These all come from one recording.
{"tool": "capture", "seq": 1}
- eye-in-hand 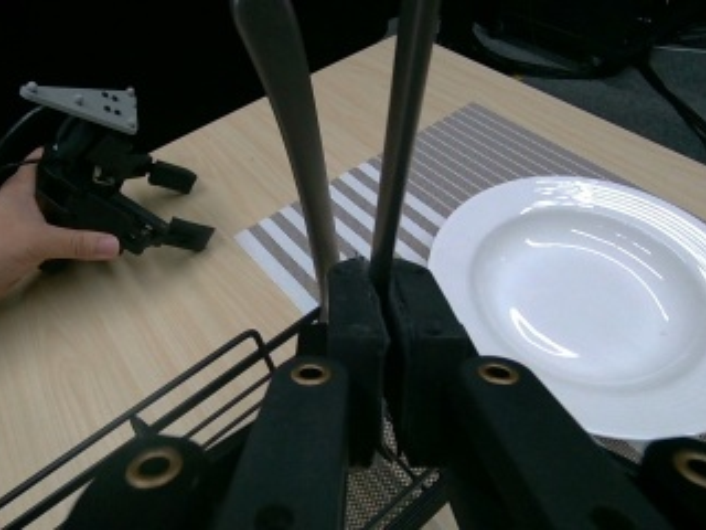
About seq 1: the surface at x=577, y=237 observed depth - 0.377 m
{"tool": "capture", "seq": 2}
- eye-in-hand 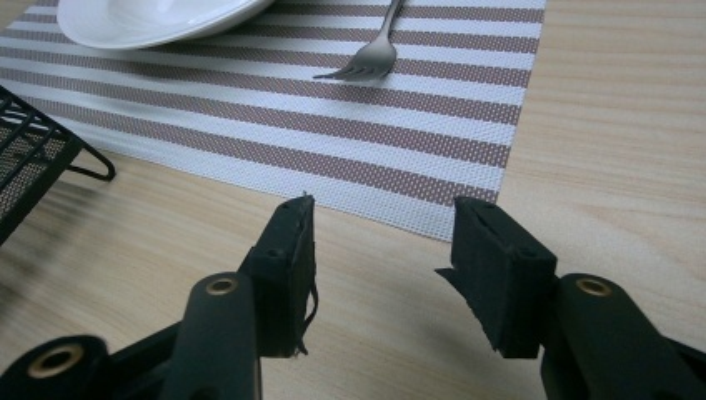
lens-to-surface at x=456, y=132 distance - 0.160 m
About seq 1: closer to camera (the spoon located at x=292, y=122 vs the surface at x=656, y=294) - the spoon located at x=292, y=122
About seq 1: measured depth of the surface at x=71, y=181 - 0.333 m
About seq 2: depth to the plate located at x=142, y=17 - 0.259 m
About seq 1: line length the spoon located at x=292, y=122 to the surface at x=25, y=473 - 0.298 m
